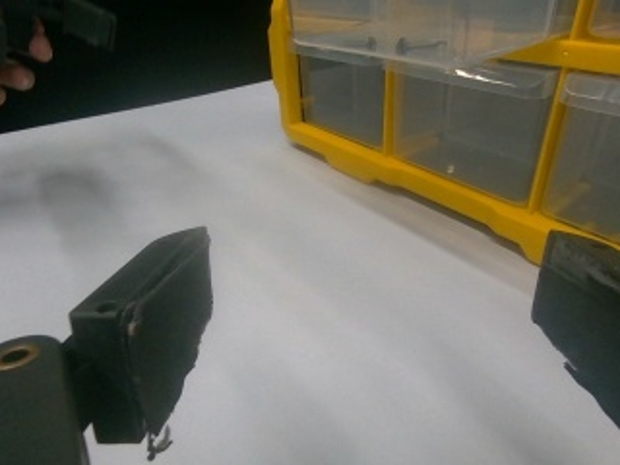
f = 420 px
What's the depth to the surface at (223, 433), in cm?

16.8 centimetres.

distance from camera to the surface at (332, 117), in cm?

37.3 centimetres, roughly.

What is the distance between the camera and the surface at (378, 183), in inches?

Looks like 13.5 inches.

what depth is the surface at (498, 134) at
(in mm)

Its depth is about 244 millimetres.

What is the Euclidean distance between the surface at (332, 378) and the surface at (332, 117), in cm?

I get 25.1 centimetres.

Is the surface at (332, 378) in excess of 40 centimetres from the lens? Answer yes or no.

no

